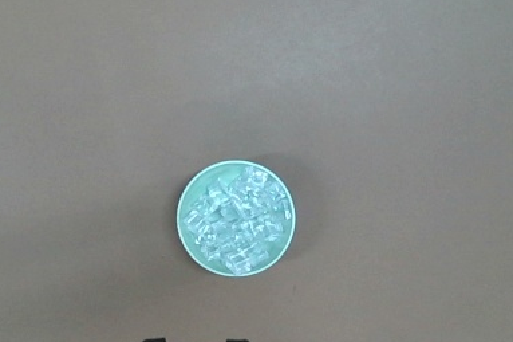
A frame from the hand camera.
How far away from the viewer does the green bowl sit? 596 millimetres
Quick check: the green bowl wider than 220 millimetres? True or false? False
